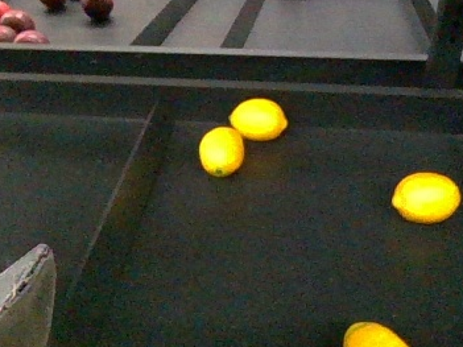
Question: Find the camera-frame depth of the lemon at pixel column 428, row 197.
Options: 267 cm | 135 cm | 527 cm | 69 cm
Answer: 69 cm

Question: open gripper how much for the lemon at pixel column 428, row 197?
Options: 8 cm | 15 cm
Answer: 8 cm

